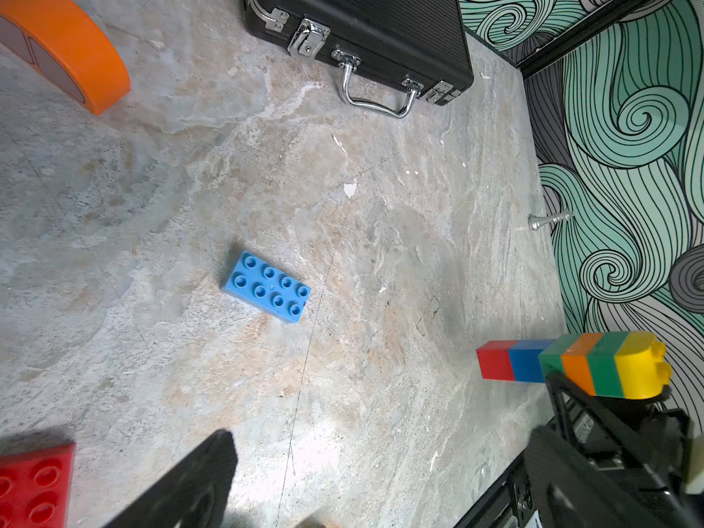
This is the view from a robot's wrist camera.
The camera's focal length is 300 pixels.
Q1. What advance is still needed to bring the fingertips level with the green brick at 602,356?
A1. 0.124 meters

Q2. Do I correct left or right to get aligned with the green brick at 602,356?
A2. Right

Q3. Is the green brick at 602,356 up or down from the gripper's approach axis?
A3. Down

